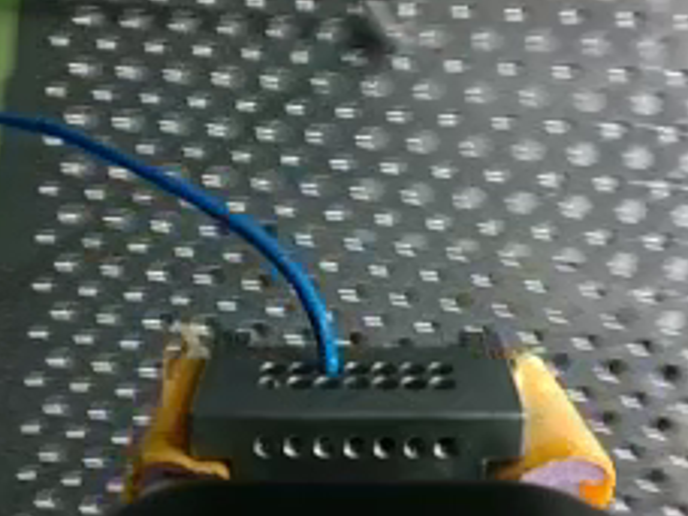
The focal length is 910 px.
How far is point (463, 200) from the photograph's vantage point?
0.347 metres

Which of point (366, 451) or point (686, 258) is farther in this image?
point (686, 258)

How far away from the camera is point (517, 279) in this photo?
13.62 inches

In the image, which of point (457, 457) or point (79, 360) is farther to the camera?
point (79, 360)

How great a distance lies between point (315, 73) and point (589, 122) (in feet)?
0.347

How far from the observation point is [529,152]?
34.2 centimetres

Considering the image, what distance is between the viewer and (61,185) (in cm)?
37.2

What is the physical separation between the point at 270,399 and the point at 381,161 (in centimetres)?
24.7

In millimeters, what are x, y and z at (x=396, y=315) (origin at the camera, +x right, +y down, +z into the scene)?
(21, 22, 354)

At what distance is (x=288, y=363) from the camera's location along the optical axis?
0.388 feet

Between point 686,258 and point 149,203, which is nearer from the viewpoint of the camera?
point 686,258

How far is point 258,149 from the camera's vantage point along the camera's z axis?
1.175 feet

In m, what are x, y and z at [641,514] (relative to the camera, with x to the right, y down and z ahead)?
(0.112, 0.097, 0.344)

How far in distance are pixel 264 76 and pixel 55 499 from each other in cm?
19.6

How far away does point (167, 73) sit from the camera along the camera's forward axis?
36.1 cm

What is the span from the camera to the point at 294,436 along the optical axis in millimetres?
109

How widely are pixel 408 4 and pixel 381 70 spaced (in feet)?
0.087

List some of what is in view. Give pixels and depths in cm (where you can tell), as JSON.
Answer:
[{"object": "black connector", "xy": [357, 399], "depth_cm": 11.1}, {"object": "blue cable", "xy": [152, 179]}]
